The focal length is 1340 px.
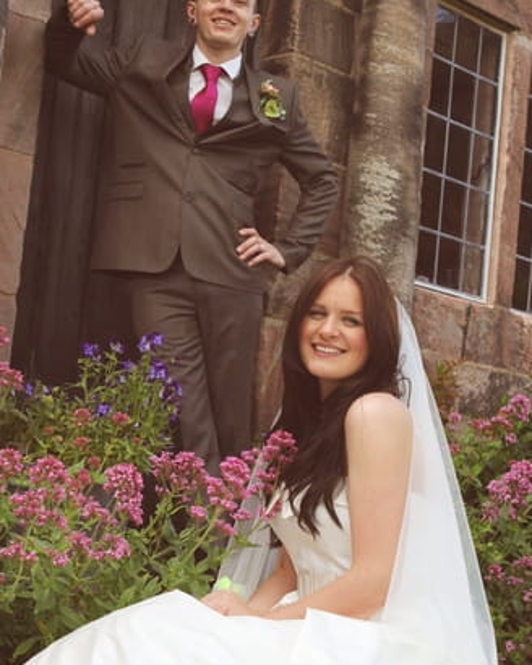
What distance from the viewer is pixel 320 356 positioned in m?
3.21

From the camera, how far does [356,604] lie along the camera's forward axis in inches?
116

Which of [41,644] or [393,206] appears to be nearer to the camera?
[41,644]

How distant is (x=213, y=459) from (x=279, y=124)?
139cm

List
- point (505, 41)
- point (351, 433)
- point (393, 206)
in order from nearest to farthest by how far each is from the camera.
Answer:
point (351, 433) → point (393, 206) → point (505, 41)

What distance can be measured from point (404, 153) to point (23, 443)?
2.58 m

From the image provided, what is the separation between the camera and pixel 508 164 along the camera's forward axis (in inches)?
312

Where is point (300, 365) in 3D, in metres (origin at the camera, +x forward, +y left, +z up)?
(3.30, -0.09, -0.08)

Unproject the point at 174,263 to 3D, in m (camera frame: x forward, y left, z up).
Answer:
(5.21, 0.36, 0.27)

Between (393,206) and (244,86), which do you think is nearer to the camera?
(244,86)

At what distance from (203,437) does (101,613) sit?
1838mm

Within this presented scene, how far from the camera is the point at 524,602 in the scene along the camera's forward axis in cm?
538

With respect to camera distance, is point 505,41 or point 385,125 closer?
point 385,125

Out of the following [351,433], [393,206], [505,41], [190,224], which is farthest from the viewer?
[505,41]

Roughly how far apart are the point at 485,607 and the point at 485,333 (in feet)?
14.4

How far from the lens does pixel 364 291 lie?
317cm

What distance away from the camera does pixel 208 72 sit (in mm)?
5320

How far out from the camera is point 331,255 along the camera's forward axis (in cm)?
652

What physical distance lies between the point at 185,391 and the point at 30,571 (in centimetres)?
190

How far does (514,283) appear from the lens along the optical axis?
26.4 ft

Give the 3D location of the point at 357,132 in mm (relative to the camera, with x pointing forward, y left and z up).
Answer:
(6498, -444, 970)

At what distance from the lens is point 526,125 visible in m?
8.12

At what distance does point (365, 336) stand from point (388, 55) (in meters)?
3.58
